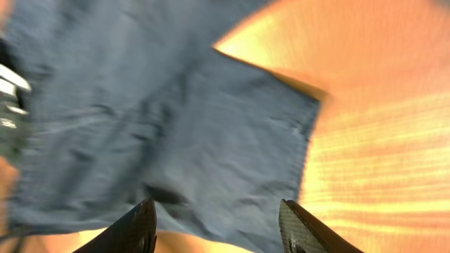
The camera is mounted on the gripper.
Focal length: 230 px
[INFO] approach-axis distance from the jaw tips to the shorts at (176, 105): 244 millimetres
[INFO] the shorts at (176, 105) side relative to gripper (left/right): left
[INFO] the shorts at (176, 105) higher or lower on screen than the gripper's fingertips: higher
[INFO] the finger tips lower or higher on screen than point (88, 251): higher
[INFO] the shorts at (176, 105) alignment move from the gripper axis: left 70 millimetres / down 41 millimetres
